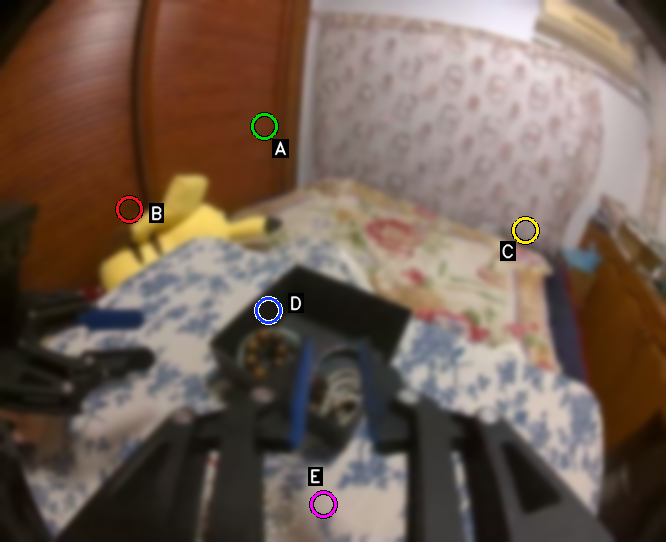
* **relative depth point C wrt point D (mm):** 1357
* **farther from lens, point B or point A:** point A
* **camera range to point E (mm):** 138
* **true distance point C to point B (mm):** 2353
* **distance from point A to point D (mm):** 1129
